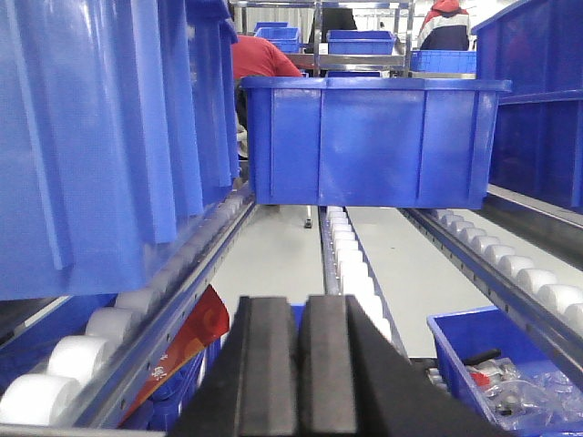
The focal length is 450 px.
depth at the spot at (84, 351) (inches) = 9.7
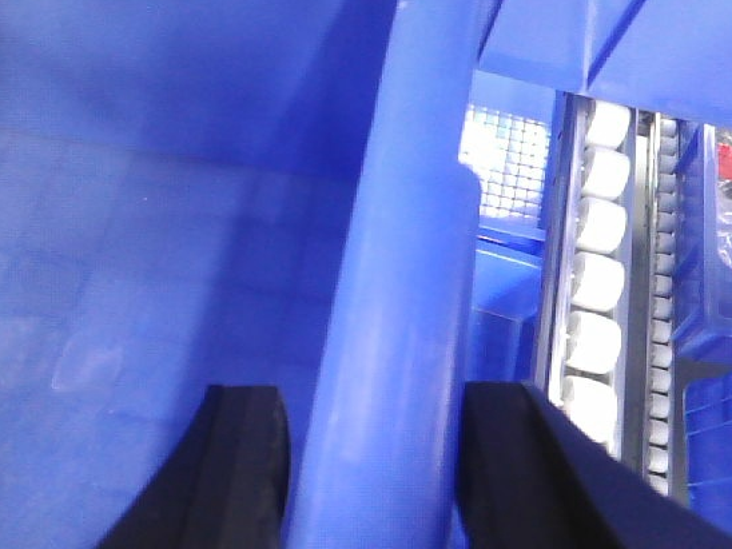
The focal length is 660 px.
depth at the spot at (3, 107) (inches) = 11.9
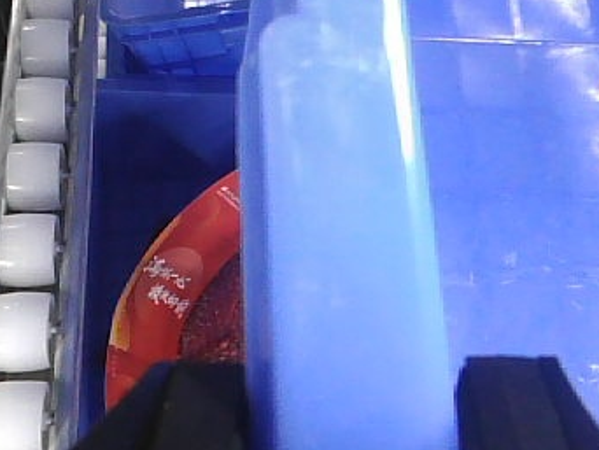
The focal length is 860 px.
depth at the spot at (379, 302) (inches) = 3.7
